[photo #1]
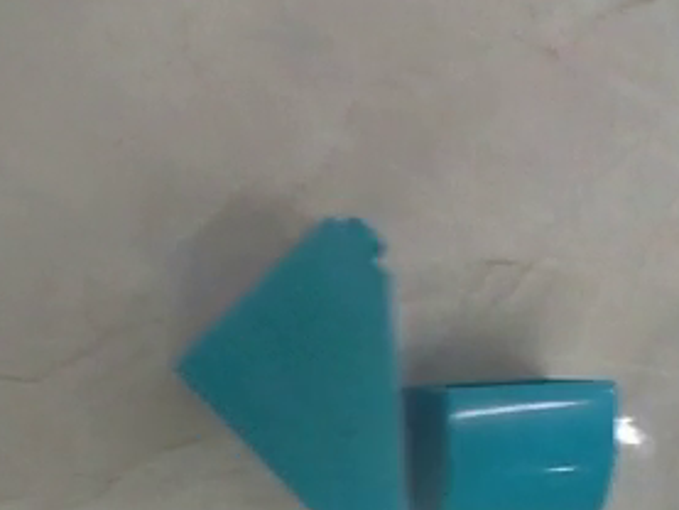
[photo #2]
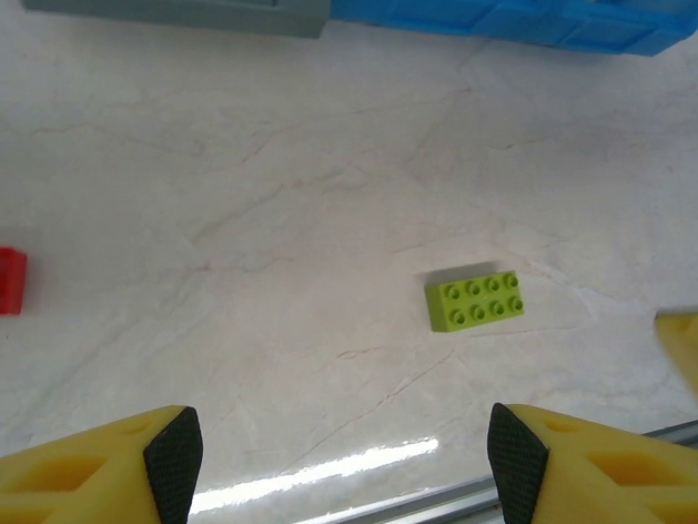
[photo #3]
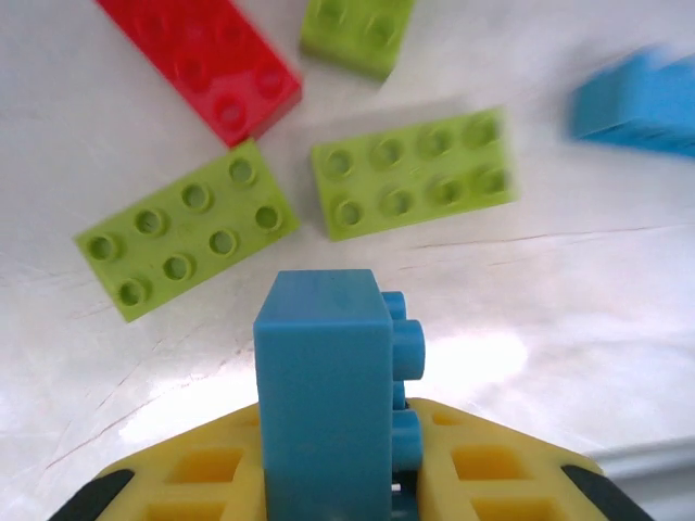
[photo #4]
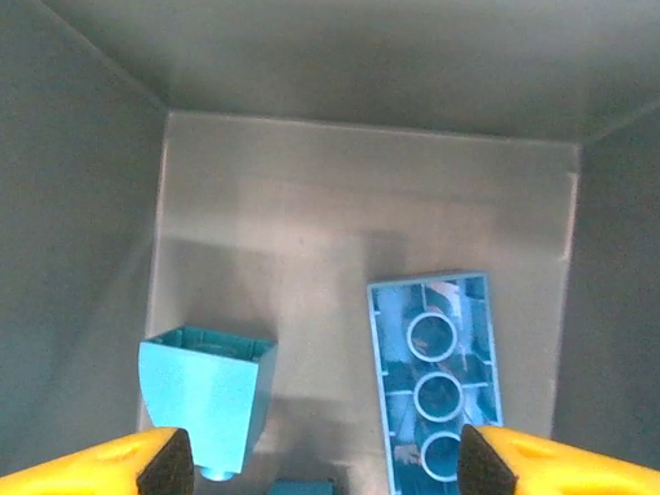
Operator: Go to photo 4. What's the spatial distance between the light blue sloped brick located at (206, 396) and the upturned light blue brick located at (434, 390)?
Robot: 6.2 cm
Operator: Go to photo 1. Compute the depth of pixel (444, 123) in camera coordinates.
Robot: 20.9 cm
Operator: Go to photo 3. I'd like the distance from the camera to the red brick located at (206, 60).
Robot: 13.0 cm
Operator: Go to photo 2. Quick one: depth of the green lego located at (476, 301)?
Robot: 28.9 cm
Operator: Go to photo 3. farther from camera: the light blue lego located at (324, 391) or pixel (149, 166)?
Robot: Pixel (149, 166)
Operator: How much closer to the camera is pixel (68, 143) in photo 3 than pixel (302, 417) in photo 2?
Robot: 11.3 cm
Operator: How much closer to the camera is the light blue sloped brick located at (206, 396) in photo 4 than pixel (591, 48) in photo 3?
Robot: 3.1 cm
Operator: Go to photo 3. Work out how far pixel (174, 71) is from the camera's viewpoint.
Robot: 12.9 cm
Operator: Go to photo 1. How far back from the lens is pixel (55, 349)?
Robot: 18.8 cm
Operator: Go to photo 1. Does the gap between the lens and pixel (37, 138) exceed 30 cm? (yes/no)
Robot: No
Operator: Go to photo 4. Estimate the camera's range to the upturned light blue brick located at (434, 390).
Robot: 13.9 cm
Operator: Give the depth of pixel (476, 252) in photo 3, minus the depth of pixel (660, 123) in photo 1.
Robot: -5.7 cm
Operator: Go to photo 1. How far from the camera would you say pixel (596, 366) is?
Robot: 20.9 cm
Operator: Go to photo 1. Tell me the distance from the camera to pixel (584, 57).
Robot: 21.7 cm
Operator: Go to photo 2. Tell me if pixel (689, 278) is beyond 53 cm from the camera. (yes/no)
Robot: No
